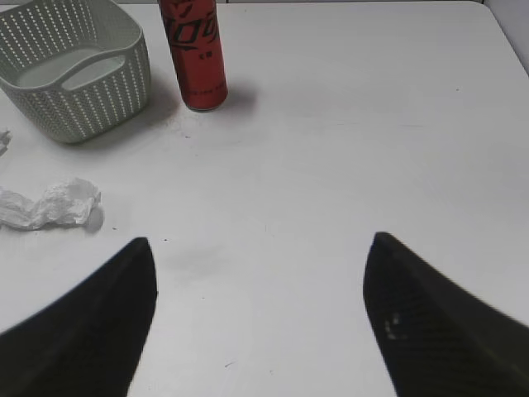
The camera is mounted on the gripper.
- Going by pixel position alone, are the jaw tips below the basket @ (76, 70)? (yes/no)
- Yes
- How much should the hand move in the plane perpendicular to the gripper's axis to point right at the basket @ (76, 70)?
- 6.6 inches to the left, then 0.4 inches up
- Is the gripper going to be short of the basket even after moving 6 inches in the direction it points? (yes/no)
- Yes
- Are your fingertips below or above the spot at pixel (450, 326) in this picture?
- Above
